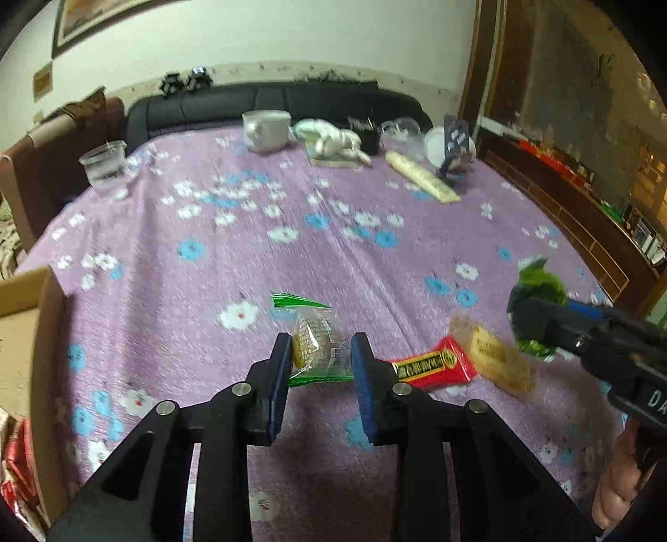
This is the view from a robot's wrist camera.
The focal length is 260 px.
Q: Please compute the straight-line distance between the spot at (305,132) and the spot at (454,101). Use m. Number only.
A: 1.674
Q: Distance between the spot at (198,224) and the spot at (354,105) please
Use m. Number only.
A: 1.352
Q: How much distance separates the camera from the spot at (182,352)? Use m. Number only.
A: 0.141
